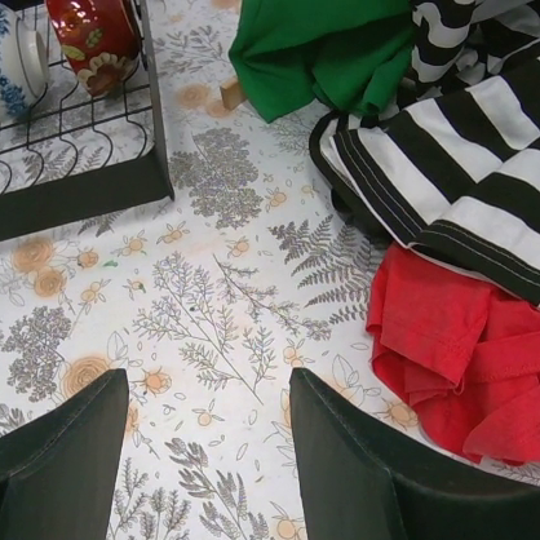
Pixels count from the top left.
<question>does the gripper need to shift left to line up with the green fabric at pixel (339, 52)
True or false?</question>
<answer>False</answer>
<question>By how much should the gripper move forward to bring its tips level with the red cloth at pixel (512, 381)?</question>
<answer>7.0 cm</answer>
<question>How much more must the gripper move forward for its fingers to be level with the green fabric?</question>
<answer>37.8 cm</answer>
<question>For alignment with the red cloth, would you move the gripper left or right?</question>
<answer>Right</answer>
